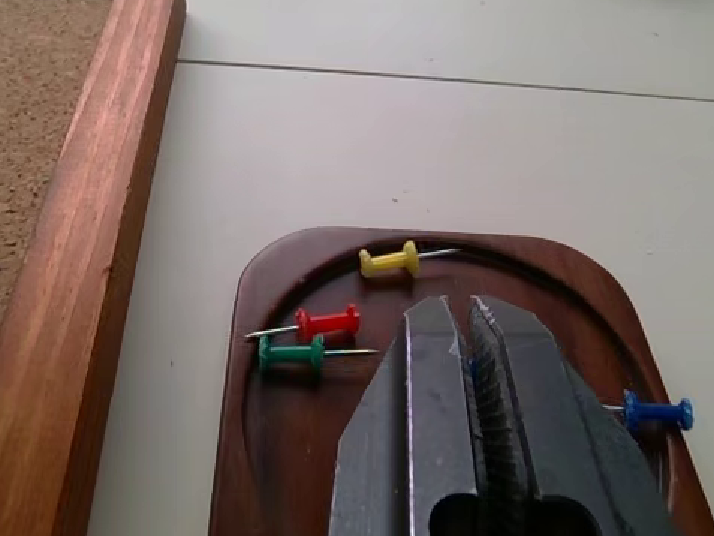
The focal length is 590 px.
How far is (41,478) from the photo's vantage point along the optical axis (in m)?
0.10

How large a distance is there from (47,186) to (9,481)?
71 mm

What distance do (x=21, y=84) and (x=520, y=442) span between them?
16.2 centimetres

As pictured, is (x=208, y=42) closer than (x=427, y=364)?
No

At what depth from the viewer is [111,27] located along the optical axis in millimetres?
179

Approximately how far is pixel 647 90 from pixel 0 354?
22.7cm

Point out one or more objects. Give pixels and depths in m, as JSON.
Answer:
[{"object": "tray", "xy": [264, 518], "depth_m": 0.106}]

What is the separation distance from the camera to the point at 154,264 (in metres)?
0.14

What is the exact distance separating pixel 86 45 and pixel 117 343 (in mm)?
101

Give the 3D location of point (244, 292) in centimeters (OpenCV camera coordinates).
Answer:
(-2.6, 0.6, 13.6)

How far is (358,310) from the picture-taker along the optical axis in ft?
0.45

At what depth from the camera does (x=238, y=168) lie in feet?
0.54

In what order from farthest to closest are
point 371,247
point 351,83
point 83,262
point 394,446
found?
point 351,83
point 371,247
point 83,262
point 394,446

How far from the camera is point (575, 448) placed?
0.06 meters

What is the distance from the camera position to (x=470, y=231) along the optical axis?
0.17 meters

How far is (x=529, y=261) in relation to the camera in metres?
0.15

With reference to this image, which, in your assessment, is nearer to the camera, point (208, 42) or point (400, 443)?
point (400, 443)

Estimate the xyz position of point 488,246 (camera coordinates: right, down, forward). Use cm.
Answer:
(3.3, -0.5, 14.9)
